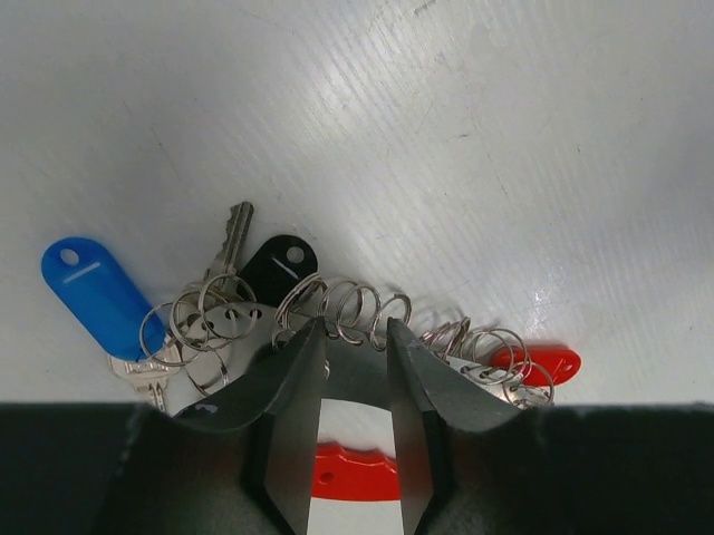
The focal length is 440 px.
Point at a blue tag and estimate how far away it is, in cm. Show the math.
Location: (80, 270)
Opposite edges: (56, 243), (138, 337)
Size in pixels = √((138 − 56)² + (337 − 243)²) = 125 px
Real size ≈ 4.0 cm
Distance from the camera = focal length × real size / size in pixels = 440 × 4.0 / 125 = 14.1 cm
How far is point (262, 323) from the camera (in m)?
0.16
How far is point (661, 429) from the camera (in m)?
0.03
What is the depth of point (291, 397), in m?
0.08
